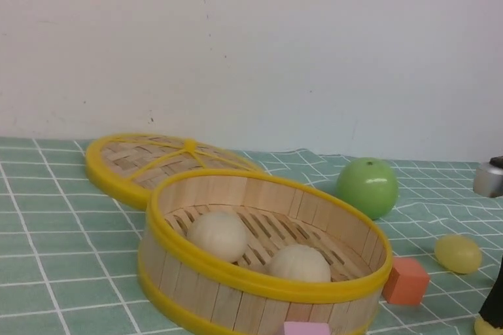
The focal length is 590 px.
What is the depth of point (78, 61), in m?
0.69
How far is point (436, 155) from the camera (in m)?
1.11
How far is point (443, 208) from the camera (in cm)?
87.2
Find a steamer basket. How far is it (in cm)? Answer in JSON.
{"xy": [220, 298], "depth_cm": 42.4}
